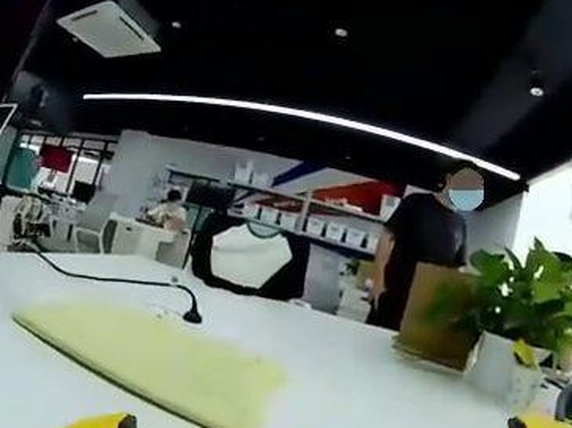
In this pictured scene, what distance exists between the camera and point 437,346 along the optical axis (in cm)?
76.0

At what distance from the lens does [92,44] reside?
9.418 feet

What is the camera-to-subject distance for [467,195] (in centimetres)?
159.7

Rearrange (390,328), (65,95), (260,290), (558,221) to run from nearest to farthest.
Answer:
(260,290) → (390,328) → (65,95) → (558,221)

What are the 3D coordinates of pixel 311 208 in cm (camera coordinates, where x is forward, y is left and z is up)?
(534.1, -40.0, 9.0)

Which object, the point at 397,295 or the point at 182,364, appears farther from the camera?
the point at 397,295

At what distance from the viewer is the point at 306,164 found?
5580mm

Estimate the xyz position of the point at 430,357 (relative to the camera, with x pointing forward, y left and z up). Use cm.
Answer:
(75.7, -38.1, -37.3)

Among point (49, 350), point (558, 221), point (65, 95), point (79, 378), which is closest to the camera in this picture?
point (79, 378)

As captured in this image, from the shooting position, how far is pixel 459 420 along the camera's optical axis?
1.247ft

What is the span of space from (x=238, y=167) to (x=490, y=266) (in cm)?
528.2

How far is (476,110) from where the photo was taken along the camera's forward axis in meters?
2.842

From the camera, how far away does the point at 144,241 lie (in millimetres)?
3446

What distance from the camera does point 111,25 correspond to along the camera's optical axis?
99.14 inches

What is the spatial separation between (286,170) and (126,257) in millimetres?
4572

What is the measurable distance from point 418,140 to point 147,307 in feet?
12.446

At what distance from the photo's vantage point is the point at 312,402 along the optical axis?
378 millimetres

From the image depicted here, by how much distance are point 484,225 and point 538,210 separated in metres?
1.533

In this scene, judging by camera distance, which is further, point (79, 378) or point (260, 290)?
point (260, 290)

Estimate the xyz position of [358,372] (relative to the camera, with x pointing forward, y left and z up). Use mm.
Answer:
(547, -130, -287)

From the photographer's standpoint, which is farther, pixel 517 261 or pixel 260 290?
pixel 260 290

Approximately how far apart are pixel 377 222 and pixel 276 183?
178.1cm

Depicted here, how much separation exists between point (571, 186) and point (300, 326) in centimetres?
337.1
